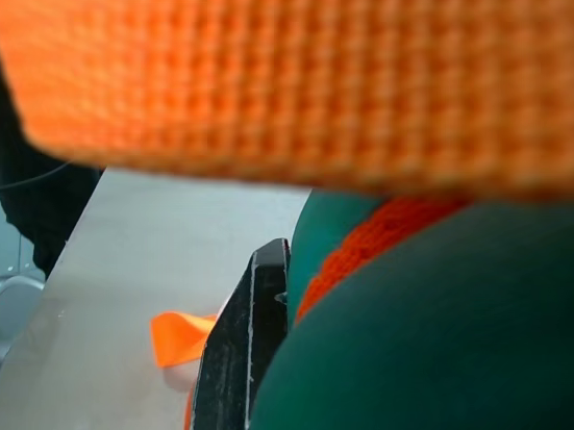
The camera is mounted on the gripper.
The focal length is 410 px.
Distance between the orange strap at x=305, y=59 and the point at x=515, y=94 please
2.6 cm

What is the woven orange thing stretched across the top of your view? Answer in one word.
Strap

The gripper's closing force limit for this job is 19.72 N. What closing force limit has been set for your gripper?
The closing force limit is 19.72 N.

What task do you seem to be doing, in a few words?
Handling an orange strap

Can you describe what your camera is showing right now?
A textured orange strap crosses the top of the view close to the camera, with a smooth dark green rounded object, a black piece and more orange material over a pale grey surface.

